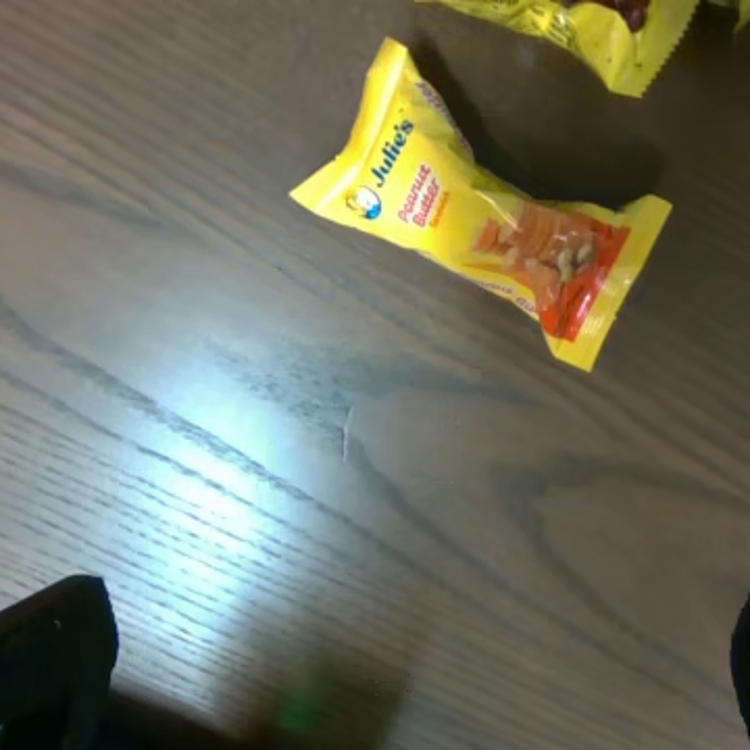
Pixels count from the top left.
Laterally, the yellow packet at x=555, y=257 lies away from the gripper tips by 4.5 centimeters right.
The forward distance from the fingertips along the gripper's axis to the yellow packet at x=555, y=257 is 14.7 centimeters.
